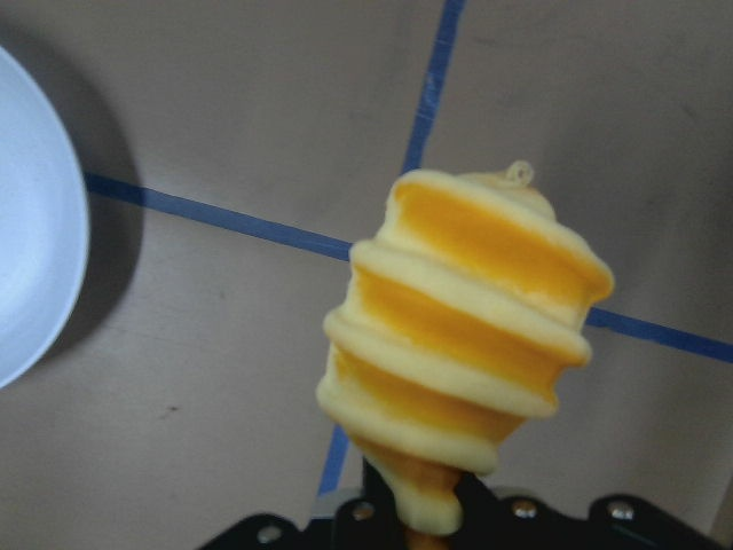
larger camera distance the surface at 354,408 or the surface at 85,423: surface at 85,423
the surface at 174,22 to the surface at 64,477 dist (centimeters): 25.6
lens-to-surface at 64,477 distance (centimeters): 30.2
sensor-to-surface at 573,329 distance (centimeters): 13.7
depth to the surface at 38,146 (centimeters): 27.2
